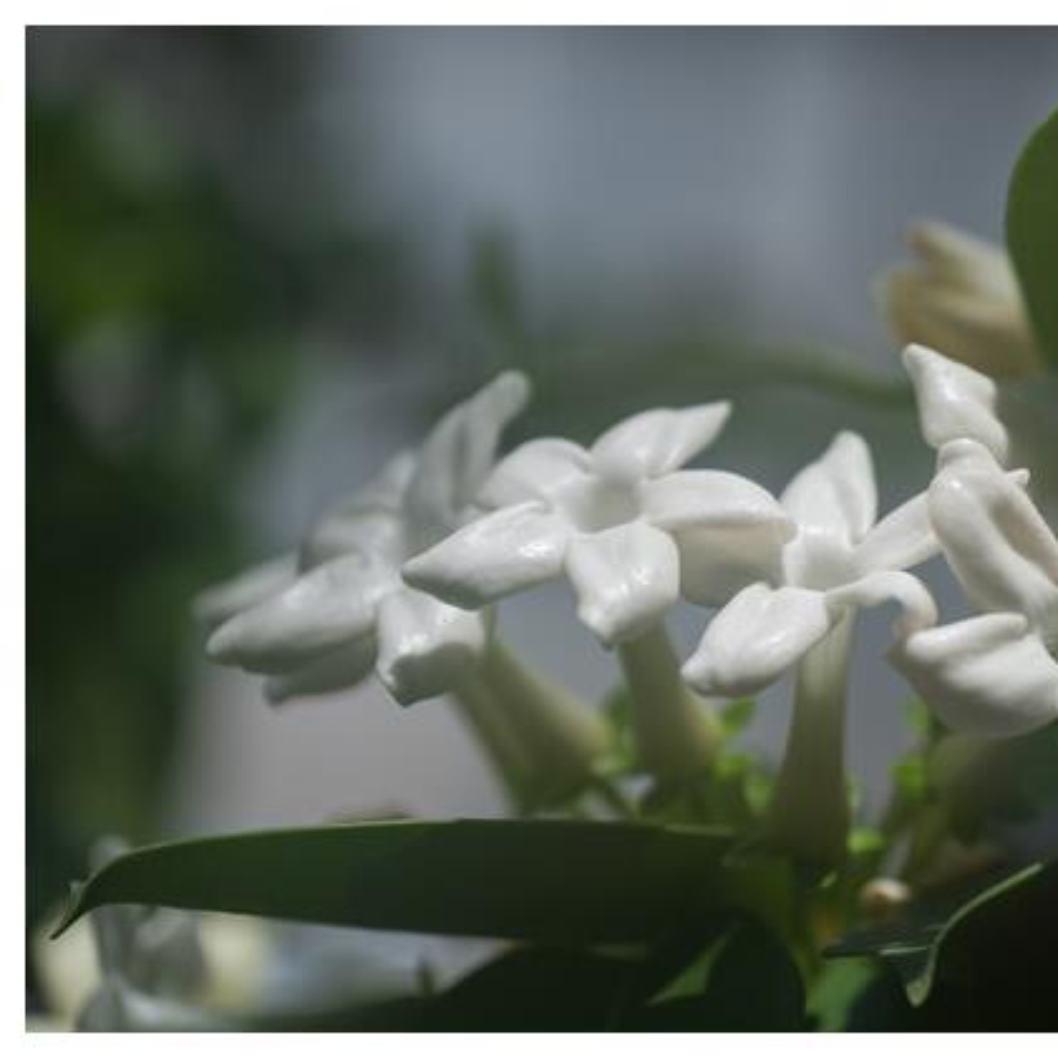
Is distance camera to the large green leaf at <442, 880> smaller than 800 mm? yes
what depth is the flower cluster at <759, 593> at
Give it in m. 0.330
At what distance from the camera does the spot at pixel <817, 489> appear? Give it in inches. 13.6
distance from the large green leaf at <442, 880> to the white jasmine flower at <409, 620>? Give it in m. 0.028
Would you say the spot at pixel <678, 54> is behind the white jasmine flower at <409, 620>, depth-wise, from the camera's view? yes
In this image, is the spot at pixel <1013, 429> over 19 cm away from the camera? yes
